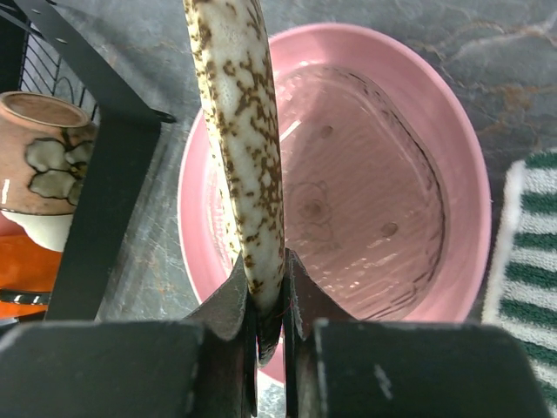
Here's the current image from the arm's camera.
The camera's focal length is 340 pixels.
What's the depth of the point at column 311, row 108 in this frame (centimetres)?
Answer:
19.8 centimetres
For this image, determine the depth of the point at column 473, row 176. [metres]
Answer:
0.130 metres
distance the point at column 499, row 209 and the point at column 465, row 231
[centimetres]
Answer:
2.6 centimetres
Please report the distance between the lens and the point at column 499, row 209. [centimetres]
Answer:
14.8 centimetres
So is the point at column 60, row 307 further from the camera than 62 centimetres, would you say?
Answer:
No
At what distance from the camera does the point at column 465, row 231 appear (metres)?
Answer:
0.137 metres
